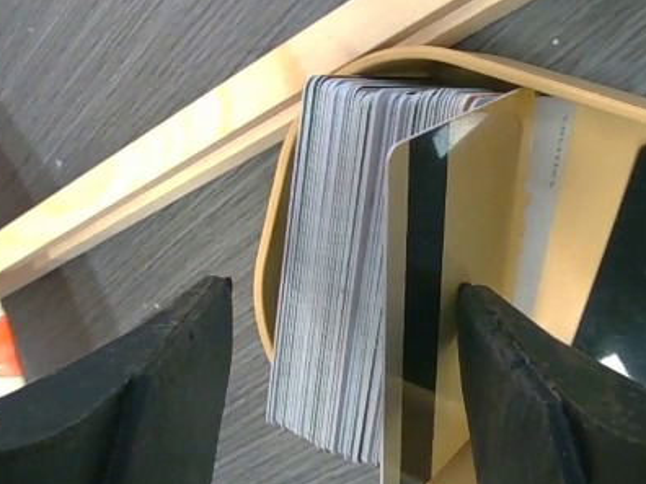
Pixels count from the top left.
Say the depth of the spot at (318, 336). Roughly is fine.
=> 150 millimeters
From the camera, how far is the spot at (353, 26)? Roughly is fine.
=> 158 millimeters
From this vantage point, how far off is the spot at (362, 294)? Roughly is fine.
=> 143 millimeters
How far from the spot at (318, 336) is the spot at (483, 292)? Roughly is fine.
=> 37 millimeters
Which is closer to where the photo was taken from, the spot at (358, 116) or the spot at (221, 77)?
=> the spot at (358, 116)
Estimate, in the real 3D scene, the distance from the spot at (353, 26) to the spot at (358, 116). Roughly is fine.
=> 30 millimeters
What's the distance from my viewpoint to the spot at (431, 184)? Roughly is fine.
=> 130 millimeters
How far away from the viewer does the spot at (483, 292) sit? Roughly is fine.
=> 132 millimeters
